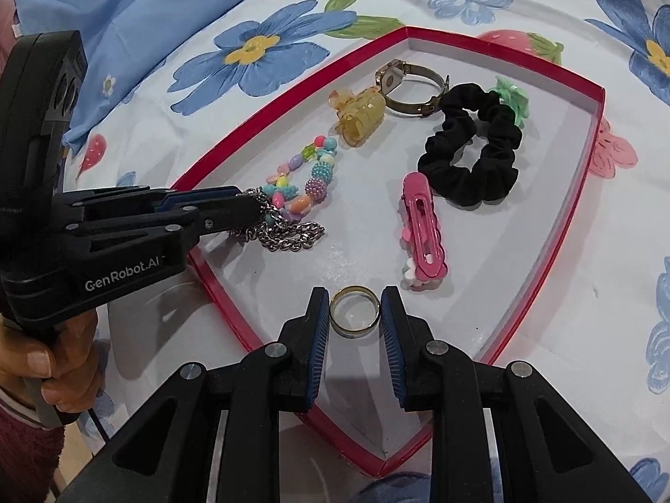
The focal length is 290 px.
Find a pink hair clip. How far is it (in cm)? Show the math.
Position in the image: (423, 224)
Opposite edges: (401, 232), (440, 229)
Size in the image = sqrt((440 - 401)^2 + (232 - 229)^2) = 39 px
Actual size: about 1.9 cm
Distance = focal length * actual size / size in the image = 290 * 1.9 / 39 = 14.1 cm
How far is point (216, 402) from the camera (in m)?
0.06
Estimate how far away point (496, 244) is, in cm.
13.2
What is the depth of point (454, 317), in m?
0.12
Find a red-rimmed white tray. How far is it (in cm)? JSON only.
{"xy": [507, 244], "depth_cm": 13.0}
